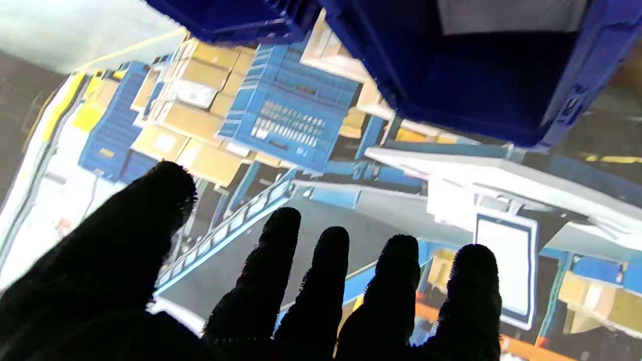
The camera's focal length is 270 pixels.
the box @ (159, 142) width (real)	2 inches
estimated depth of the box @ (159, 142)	19 inches
